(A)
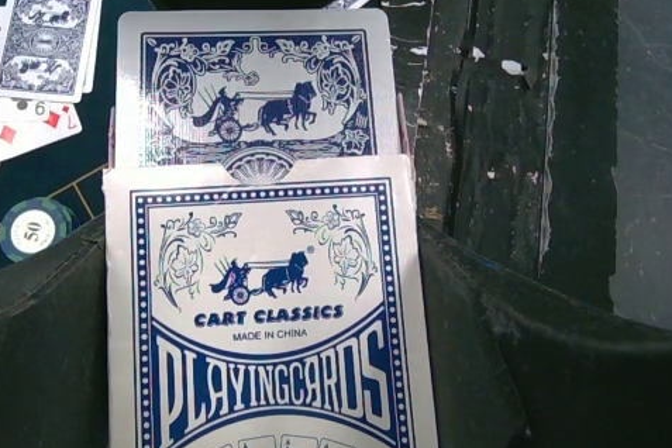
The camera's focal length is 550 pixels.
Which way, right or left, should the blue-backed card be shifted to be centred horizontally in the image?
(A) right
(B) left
A
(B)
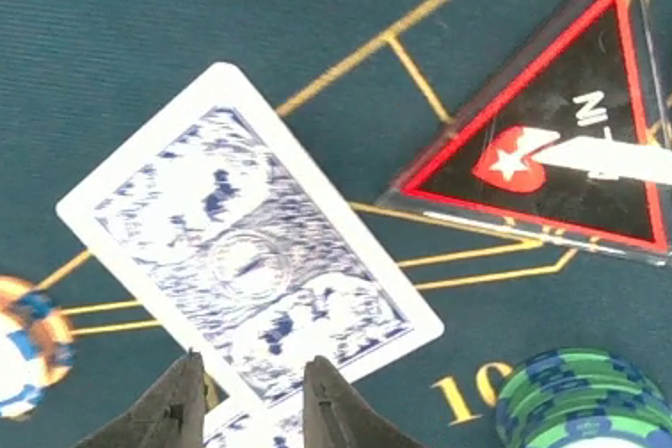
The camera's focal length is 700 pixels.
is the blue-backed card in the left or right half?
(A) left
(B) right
A
